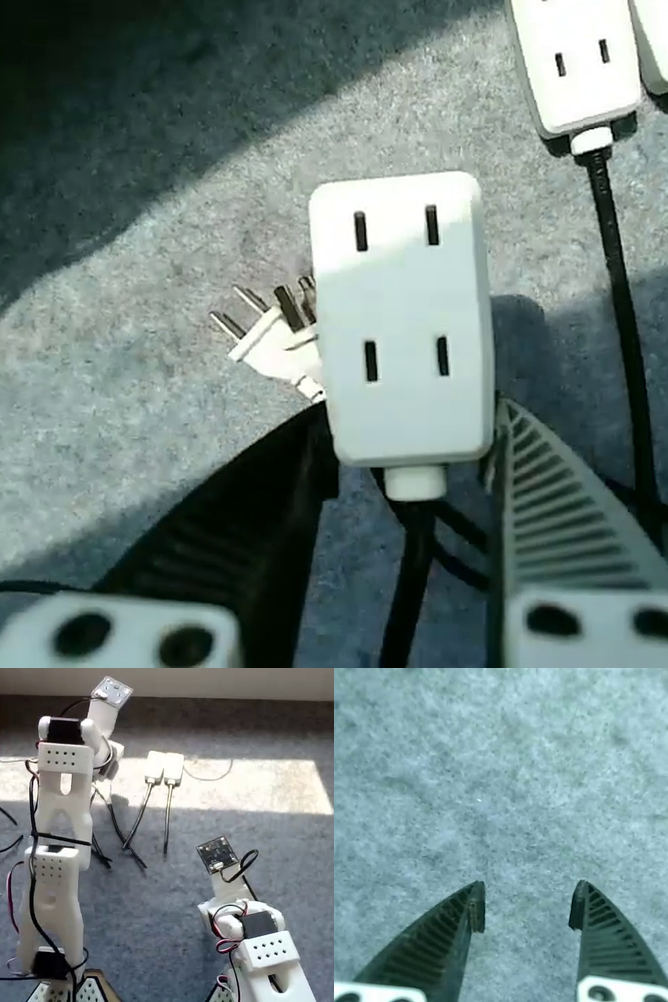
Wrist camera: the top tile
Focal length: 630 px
What's the physical length of the outlet block at x=399, y=321? No need to be exact.
Answer: approximately 54 mm
Looking at the outlet block at x=399, y=321, how wide is it? No need to be exact.
Answer: approximately 32 mm
